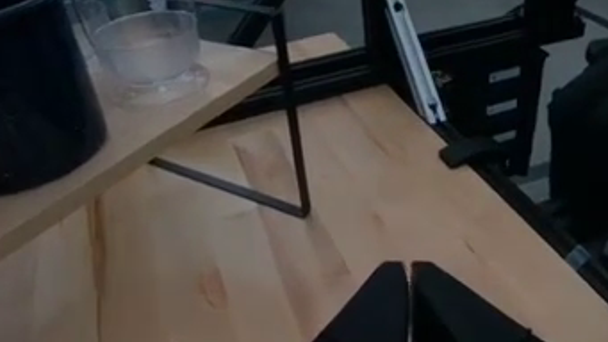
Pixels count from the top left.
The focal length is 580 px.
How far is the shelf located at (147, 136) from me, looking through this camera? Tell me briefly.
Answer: I'd estimate 34.6 cm.
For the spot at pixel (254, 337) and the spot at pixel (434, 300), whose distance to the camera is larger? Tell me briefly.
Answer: The more distant is the spot at pixel (254, 337).
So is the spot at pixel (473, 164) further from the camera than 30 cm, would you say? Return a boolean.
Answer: True
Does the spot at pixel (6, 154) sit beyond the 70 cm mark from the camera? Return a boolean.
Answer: False
